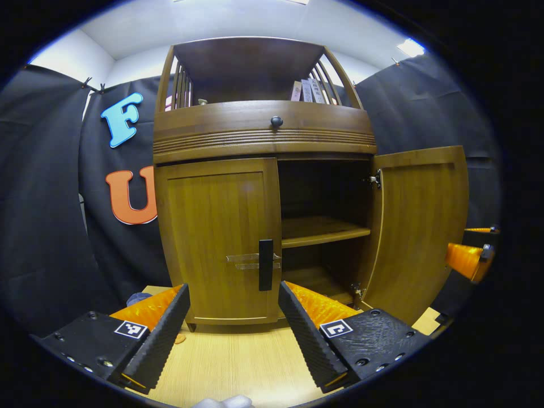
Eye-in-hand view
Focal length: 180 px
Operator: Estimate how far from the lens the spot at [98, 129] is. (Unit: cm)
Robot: 52.6 centimeters
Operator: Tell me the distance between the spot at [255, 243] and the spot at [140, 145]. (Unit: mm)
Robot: 754 millimeters
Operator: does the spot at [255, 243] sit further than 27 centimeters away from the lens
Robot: yes
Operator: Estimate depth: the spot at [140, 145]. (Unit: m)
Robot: 0.653 meters
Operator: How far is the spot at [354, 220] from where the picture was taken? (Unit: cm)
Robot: 54.2 centimeters
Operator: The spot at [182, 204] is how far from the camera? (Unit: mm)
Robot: 357 millimeters
